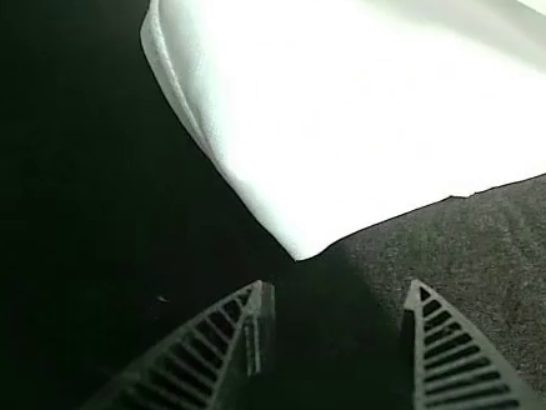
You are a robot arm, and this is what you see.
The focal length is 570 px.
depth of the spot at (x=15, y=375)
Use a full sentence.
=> From the lens, the spot at (x=15, y=375) is about 9.7 in away.
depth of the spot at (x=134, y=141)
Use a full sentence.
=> From the lens, the spot at (x=134, y=141) is about 8.6 in away.
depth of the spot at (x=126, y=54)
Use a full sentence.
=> From the lens, the spot at (x=126, y=54) is about 8.2 in away.
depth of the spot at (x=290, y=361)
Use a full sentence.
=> From the lens, the spot at (x=290, y=361) is about 9.5 in away.
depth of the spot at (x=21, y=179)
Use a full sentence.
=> From the lens, the spot at (x=21, y=179) is about 8.8 in away.
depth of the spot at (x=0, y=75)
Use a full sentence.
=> From the lens, the spot at (x=0, y=75) is about 8.3 in away.
